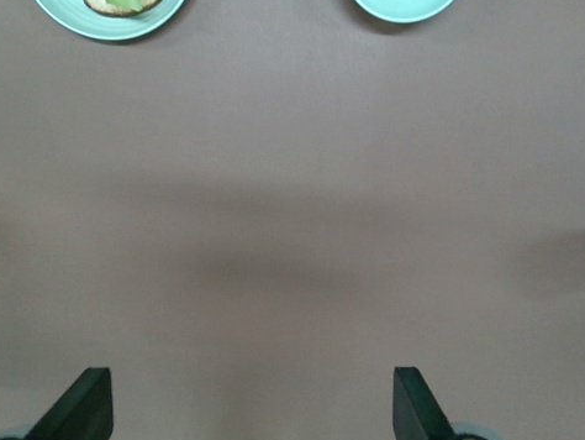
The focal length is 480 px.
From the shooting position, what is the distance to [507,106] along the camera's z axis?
55.5 cm

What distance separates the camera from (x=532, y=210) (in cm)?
58.9

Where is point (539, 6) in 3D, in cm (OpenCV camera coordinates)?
(27.7, -23.9, 52.6)

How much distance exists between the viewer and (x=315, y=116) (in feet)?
1.826

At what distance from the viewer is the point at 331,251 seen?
1.972 feet

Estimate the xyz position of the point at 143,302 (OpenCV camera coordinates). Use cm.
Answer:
(-19.2, 10.5, 61.8)

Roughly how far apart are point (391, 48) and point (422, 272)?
275mm

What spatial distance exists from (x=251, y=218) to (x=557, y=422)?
505mm

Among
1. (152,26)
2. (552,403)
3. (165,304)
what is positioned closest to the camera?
(152,26)

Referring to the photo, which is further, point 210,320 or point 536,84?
point 210,320

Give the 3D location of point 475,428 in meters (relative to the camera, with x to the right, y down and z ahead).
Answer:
(0.251, 0.284, 0.669)

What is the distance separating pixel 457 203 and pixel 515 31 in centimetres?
20.6

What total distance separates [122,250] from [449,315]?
42.6cm

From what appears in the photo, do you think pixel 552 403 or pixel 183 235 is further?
pixel 552 403

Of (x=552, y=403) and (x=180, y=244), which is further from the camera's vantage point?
(x=552, y=403)

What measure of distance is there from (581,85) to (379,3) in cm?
25.8

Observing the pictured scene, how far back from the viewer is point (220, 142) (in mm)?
564

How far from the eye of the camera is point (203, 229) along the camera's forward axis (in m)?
0.592

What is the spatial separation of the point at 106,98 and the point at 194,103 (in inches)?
4.06

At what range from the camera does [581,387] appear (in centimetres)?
65.5

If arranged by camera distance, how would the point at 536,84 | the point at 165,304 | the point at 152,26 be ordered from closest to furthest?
the point at 152,26
the point at 536,84
the point at 165,304

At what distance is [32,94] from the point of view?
1.792 ft

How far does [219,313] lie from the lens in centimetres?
62.3
